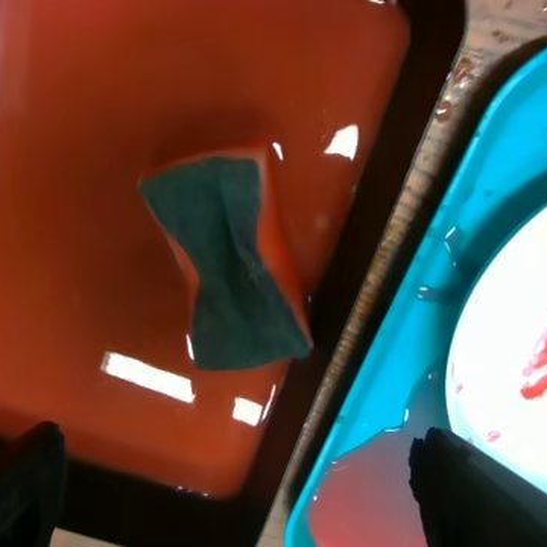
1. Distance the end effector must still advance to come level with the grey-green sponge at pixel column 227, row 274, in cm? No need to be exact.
11 cm.
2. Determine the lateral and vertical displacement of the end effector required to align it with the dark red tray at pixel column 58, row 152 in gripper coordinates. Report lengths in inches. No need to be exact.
3 in to the left; 1 in up.
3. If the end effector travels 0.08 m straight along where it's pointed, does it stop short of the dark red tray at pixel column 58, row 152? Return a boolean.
True
